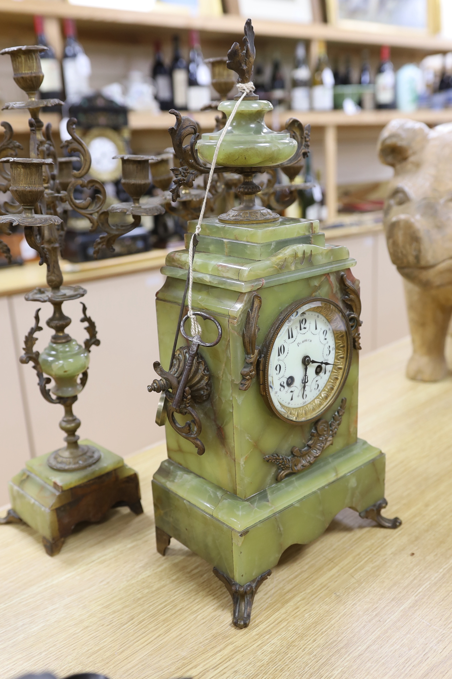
The bigger of the two, the gilt bezel surrounding dial @ x=337, y=367 or the white string cord @ x=197, y=231, is the white string cord.
The image puts the gilt bezel surrounding dial @ x=337, y=367 at a depth of 77.3 cm.
The physical length of the enamel clock dial @ x=306, y=360 comes to roughly 10.2 cm.
